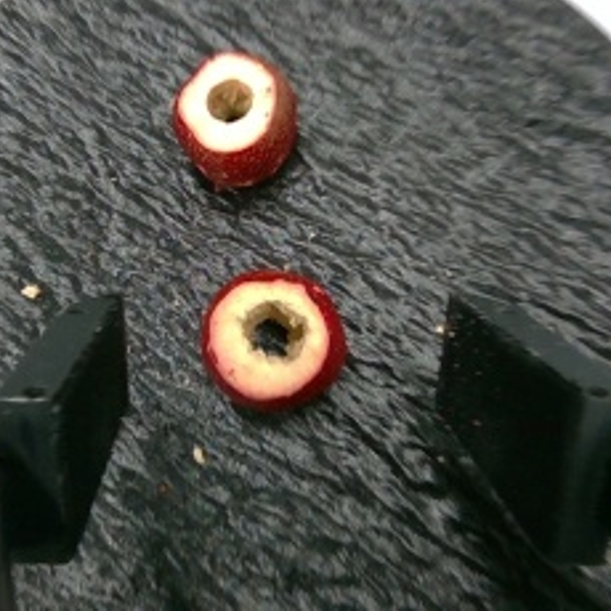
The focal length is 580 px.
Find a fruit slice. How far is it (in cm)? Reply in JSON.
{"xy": [274, 344], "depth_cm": 12.3}
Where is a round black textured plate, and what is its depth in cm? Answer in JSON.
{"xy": [492, 171], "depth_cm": 13.5}
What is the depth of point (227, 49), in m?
0.156
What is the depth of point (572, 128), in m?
0.131
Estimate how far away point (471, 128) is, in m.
0.139
